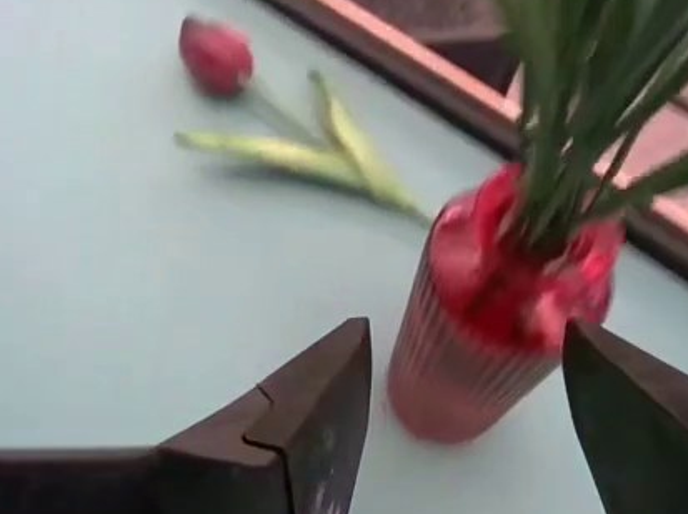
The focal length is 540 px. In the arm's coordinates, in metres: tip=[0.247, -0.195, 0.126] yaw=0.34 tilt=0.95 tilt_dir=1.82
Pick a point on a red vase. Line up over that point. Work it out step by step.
Red vase: pixel (495, 310)
Where the gripper would land: (409, 471)
Gap right in the picture ≈ 0.009 m
Gap up in the picture ≈ 0.014 m
Picture right, in the arm's axes = (cos(yaw), sin(yaw)) = (cos(0.34), sin(0.34)) = (0.943, 0.333)
Picture up, in the arm's axes = (-sin(yaw), cos(yaw)) = (-0.333, 0.943)
Move = gap right × picture right + gap up × picture up = 0.009 × (0.943, 0.333) + 0.014 × (-0.333, 0.943) = (0.004, 0.016) m
New position = tip + move = (0.247, -0.195) + (0.004, 0.016) = (0.251, -0.179) m
Length of the move = √(0.004² + 0.016²) = 0.016 m
Already lined up (within 0.02 m)? 0.016 < 0.02, so yes
